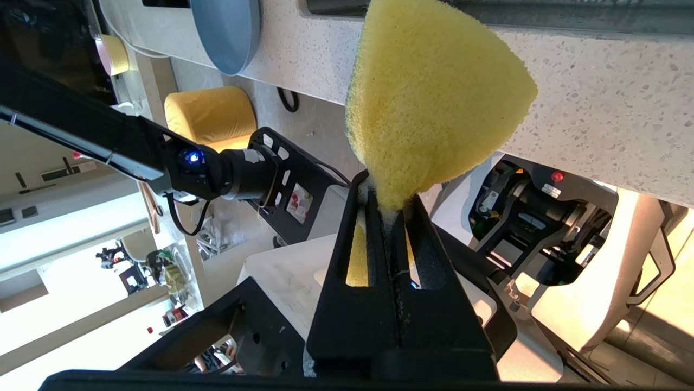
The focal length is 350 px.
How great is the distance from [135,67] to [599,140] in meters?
1.215

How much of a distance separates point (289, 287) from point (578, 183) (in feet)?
2.735

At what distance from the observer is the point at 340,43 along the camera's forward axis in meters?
0.407

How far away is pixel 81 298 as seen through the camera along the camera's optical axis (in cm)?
353.0

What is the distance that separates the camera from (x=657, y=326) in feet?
3.432

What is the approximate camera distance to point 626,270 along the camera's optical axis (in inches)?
32.62

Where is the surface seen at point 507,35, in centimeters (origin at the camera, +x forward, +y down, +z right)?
(27.1, -12.5, 12.4)

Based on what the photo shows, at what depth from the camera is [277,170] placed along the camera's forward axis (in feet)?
1.991

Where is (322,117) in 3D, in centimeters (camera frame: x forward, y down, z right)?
(190.0, -42.8, -14.1)

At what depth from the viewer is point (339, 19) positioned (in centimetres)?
39.8

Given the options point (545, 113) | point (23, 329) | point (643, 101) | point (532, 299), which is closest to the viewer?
point (643, 101)

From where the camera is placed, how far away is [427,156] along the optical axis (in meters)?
0.103

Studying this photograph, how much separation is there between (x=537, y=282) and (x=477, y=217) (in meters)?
0.268

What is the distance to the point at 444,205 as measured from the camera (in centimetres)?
115.1

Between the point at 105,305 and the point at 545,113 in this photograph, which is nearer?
the point at 545,113

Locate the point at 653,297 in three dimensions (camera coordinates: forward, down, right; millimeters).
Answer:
(1035, 303, 911)

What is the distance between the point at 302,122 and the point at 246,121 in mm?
539

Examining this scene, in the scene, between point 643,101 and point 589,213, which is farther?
point 589,213

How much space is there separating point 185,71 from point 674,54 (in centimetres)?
340.0

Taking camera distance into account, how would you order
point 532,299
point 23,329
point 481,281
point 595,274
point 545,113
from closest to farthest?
1. point 545,113
2. point 481,281
3. point 595,274
4. point 532,299
5. point 23,329

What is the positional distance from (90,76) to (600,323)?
185.0cm

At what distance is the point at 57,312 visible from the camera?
338.7 centimetres

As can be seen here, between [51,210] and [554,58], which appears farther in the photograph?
[51,210]
